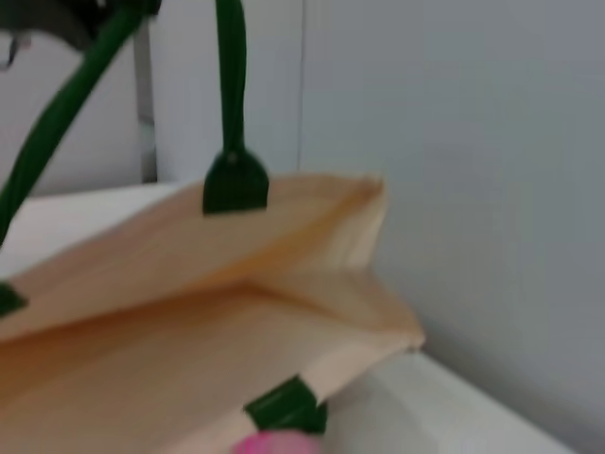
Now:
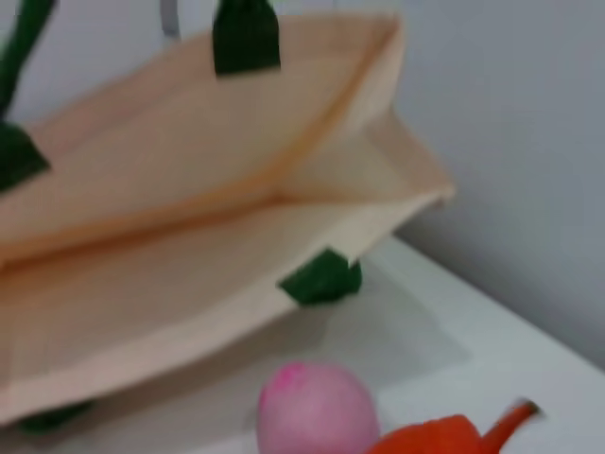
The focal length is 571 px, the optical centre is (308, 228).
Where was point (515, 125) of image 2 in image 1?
[465, 220]
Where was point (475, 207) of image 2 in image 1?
[431, 295]
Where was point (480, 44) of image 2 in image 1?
[432, 147]
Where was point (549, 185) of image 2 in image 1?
[498, 276]
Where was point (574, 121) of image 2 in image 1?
[517, 218]
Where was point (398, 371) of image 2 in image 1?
out of view
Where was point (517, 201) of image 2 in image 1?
[470, 290]
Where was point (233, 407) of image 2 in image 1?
out of view
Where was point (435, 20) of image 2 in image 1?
[392, 123]
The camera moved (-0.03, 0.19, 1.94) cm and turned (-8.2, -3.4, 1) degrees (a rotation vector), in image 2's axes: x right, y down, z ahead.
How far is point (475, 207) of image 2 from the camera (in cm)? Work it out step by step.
Same point in image 1: (431, 295)
Lens distortion: small
With the camera's turn undone = (431, 295) rotated by (8.2, 3.4, -1) degrees = (467, 211)
Parallax in x = 467 - 475 = -8 px, too small to triangulate
Depth ≈ 47.3 cm
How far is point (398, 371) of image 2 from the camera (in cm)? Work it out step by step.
Same point in image 1: out of view, so can't triangulate
Depth ≈ 36.8 cm
